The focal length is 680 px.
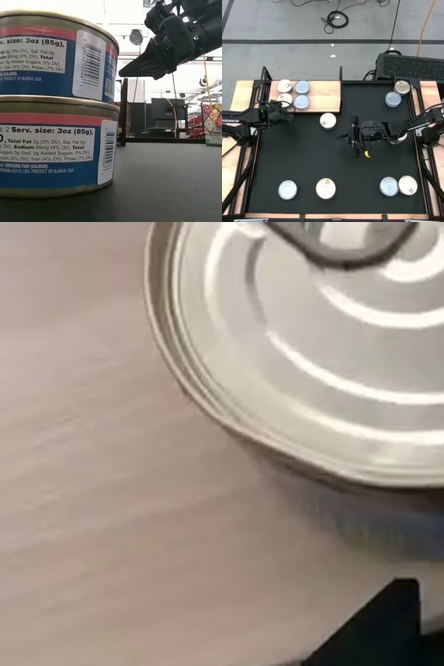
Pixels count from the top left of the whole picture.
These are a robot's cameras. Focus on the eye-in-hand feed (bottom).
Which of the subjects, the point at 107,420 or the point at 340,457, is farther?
the point at 107,420

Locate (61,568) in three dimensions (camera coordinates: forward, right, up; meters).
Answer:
(0.153, -0.032, -0.026)

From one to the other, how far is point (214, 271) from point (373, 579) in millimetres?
64

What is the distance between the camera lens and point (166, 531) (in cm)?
15.0

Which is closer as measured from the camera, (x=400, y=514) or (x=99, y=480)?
(x=400, y=514)

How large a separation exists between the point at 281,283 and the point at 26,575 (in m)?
0.085

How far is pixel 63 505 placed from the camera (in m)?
0.161

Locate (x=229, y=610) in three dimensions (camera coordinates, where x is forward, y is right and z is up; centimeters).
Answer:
(13.7, 0.2, -3.3)

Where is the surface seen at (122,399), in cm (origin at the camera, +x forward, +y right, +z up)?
(17.0, -2.2, 1.0)

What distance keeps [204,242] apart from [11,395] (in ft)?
0.264

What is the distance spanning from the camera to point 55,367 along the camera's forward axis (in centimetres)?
18.0

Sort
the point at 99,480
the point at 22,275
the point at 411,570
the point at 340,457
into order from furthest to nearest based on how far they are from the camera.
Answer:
1. the point at 22,275
2. the point at 99,480
3. the point at 411,570
4. the point at 340,457

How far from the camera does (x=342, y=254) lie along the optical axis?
0.108 meters

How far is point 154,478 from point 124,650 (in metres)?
0.037

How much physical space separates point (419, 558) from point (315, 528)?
0.075ft

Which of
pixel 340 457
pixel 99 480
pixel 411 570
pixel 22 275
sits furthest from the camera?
pixel 22 275

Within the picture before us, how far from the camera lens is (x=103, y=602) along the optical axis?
0.480 ft

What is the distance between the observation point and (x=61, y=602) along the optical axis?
0.149 metres

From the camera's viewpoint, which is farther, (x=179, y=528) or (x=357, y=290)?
(x=179, y=528)

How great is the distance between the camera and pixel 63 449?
16.8 centimetres

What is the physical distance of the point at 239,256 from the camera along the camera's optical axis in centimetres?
11.5

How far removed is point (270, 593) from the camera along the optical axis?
13.6 cm

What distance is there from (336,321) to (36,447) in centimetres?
9.0
